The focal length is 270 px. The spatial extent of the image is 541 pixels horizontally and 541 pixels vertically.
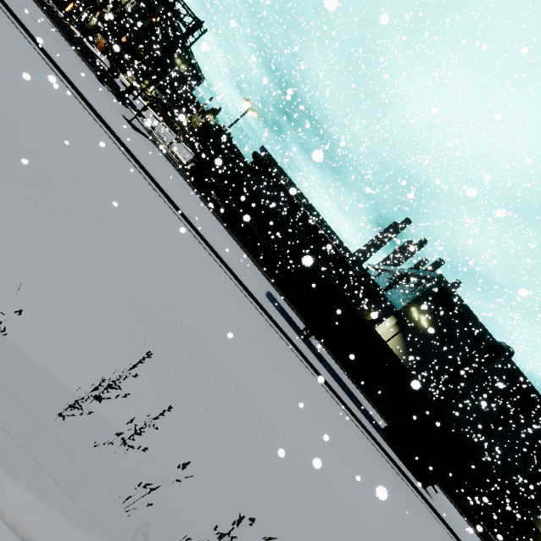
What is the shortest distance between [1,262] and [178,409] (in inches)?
123

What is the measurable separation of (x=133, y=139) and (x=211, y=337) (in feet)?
45.8

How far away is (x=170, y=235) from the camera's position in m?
9.92

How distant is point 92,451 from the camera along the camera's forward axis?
282cm

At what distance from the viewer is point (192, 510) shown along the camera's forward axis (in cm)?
330

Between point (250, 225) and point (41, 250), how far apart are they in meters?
23.9

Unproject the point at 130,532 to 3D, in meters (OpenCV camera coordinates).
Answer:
(-1.31, 2.46, 2.54)

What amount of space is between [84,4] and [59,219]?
140 ft

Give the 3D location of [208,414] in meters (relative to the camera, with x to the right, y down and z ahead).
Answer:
(-1.09, 2.53, 4.77)

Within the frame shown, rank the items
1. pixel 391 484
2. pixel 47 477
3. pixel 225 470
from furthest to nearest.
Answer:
pixel 391 484 > pixel 225 470 > pixel 47 477

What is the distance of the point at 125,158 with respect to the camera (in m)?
12.2

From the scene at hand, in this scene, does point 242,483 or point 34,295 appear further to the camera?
point 242,483

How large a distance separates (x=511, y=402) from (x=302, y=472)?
144 feet

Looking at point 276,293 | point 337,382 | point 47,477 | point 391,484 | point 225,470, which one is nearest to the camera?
point 47,477

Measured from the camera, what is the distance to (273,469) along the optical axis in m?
5.28

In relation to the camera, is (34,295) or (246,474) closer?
(34,295)

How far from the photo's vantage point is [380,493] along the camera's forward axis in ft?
12.7

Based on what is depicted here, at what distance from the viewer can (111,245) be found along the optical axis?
236 inches

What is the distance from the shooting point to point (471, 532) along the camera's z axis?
10613mm

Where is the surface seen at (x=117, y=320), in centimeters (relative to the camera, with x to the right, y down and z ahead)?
(-254, 82, 450)

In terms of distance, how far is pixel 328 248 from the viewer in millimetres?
7121

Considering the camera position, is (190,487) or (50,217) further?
(50,217)

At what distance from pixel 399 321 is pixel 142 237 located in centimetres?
3515
